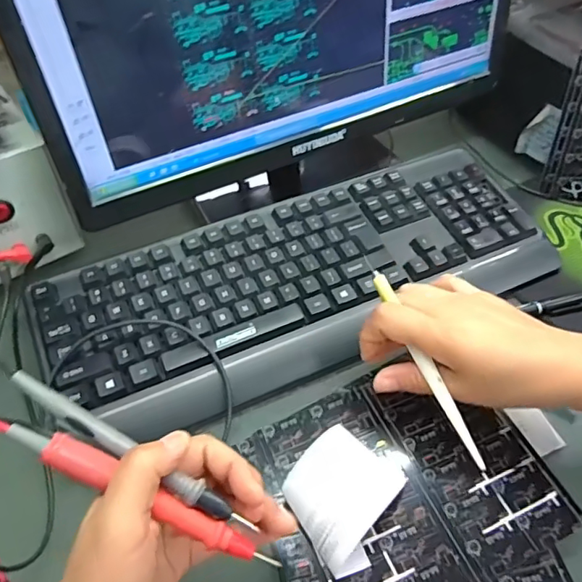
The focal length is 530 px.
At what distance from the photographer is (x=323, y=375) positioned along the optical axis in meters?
0.416

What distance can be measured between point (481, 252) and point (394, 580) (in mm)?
277

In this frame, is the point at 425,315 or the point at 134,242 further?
the point at 134,242

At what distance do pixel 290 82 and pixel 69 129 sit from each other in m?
0.181

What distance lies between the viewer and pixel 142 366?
0.384 metres

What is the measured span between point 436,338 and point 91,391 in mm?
237

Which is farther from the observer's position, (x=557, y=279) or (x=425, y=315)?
(x=557, y=279)

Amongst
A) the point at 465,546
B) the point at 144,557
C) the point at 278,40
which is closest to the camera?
the point at 144,557

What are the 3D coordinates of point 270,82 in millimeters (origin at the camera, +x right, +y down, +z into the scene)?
(-17, -171, 434)

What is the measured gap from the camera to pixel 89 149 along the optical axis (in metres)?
0.395

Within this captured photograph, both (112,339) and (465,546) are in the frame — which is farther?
(112,339)

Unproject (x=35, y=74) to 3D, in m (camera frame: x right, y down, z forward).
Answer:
(-0.170, -0.143, 0.352)

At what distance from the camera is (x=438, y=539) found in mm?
323

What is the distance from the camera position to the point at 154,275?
428 millimetres

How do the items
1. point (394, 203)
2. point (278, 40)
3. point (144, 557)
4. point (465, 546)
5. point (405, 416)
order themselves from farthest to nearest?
point (394, 203)
point (278, 40)
point (405, 416)
point (465, 546)
point (144, 557)

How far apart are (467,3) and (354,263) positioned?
26.8 centimetres

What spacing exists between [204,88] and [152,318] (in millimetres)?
183

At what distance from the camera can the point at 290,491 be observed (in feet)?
1.071

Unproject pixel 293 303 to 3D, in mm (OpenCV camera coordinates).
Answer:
(2, 10, 420)

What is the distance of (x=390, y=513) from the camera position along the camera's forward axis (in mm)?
333

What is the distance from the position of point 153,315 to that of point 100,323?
0.039 meters

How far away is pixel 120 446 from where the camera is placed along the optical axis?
261 millimetres

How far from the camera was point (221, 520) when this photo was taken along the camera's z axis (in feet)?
0.849
